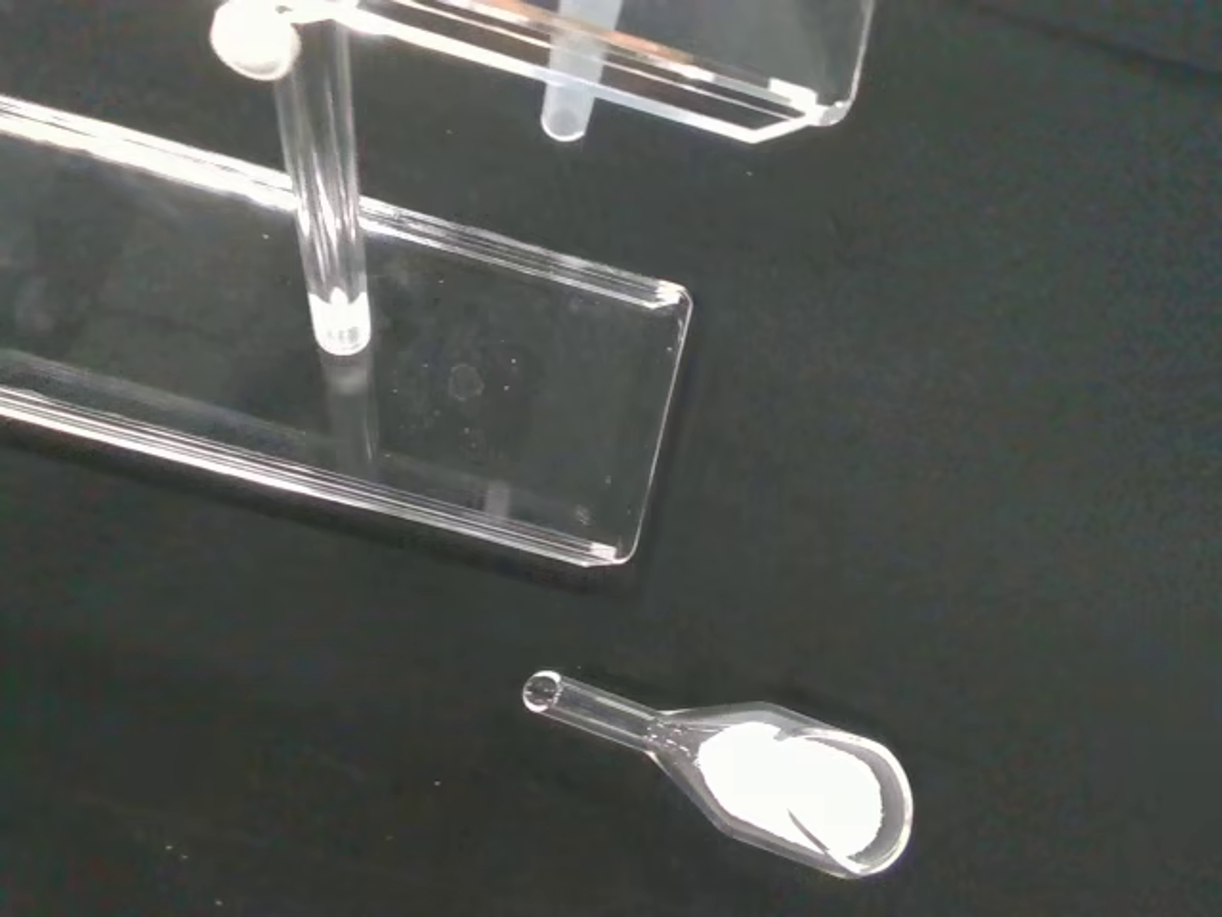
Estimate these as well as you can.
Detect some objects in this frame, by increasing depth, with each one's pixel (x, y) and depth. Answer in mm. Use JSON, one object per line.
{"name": "clear glass weighing funnel", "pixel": [739, 69], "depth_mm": 172}
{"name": "white powder", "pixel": [766, 782], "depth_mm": 309}
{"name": "clear glass weighing funnel", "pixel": [829, 799], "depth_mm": 310}

